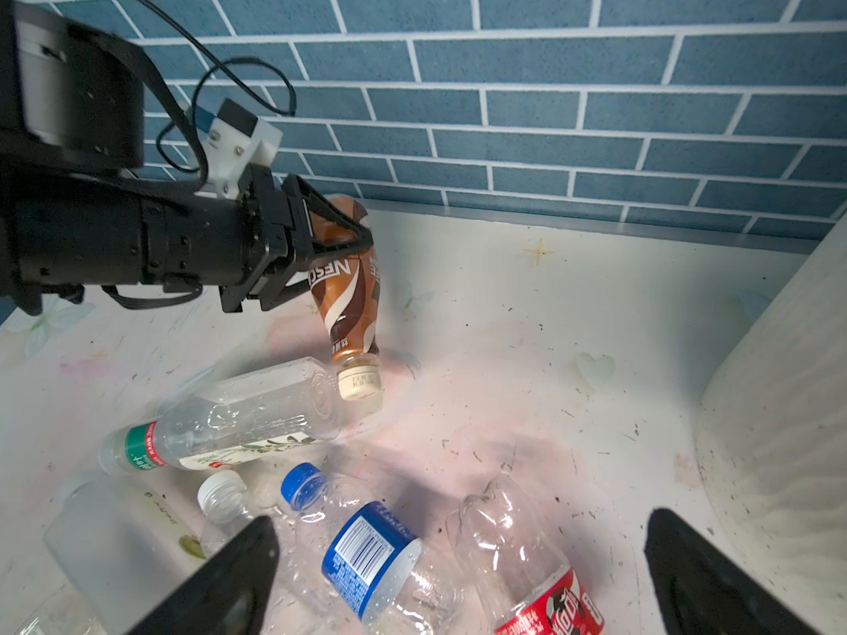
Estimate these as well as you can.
Without moving the brown plastic bottle near (348, 301), would the gripper need to be moved left to get in line with it? Yes or no?
yes
To back off from the blue-labelled bottle near (368, 550), should the gripper slide right or left?
right
In the image, does the brown plastic bottle near (348, 301) appear up or down from the blue-labelled bottle near (368, 550)?
up
